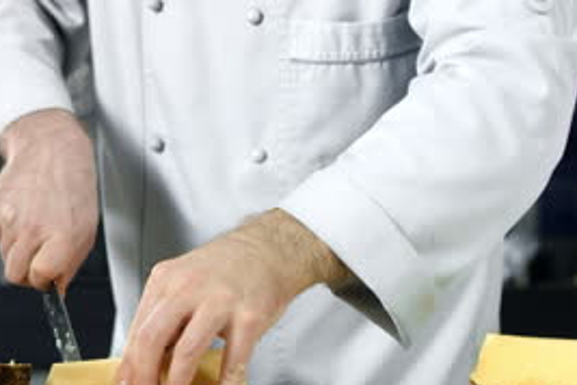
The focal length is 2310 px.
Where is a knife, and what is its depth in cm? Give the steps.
Position in the image: (61, 325)
Edge pixels: (52, 284), (72, 360)
Span in the image = sqrt((72 - 52)^2 + (360 - 284)^2) = 79 px
Actual span ≈ 5.8 cm
Distance from the camera = focal length * actual span / span in the image = 2310 * 5.8 / 79 = 169.6 cm
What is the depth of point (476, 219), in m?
1.62
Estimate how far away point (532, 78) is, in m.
1.62
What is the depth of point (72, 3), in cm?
199.6
